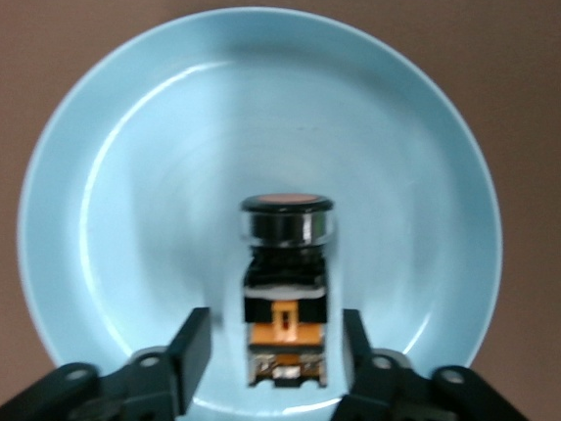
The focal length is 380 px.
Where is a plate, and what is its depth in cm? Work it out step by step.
Location: (227, 105)
Endpoints: (20, 217), (498, 217)
Size in the image = 498 - 20 = 478 px
Physical size ≈ 18.2 cm
Depth = focal length × physical size / size in the image = 380 × 18.2 / 478 = 14.5 cm
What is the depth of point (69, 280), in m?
0.156
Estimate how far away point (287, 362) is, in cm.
13.3
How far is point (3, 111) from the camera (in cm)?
16.1
